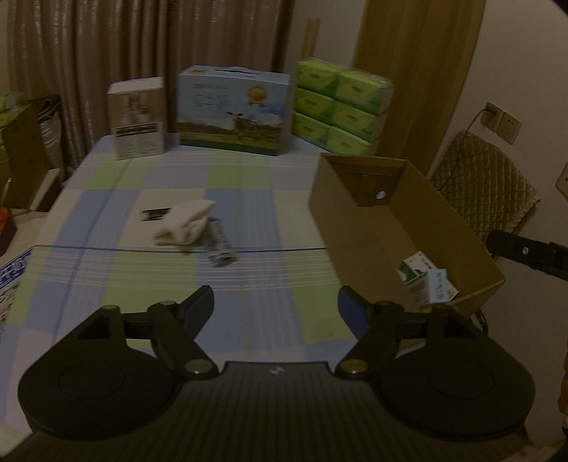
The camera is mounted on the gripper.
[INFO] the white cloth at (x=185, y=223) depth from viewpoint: 406 millimeters
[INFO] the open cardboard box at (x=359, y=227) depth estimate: 361 millimeters
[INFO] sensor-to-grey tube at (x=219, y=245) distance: 421 millimeters
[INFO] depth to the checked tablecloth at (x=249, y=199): 554 millimeters
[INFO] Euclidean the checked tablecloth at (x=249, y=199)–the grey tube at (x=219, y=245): 162 millimeters
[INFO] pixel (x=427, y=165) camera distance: 1005 millimeters
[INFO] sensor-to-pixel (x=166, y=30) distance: 1051 millimeters
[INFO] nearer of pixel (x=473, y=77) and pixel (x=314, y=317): pixel (x=314, y=317)
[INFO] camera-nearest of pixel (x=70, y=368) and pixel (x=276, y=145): pixel (x=70, y=368)
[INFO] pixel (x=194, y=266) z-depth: 411 millimeters
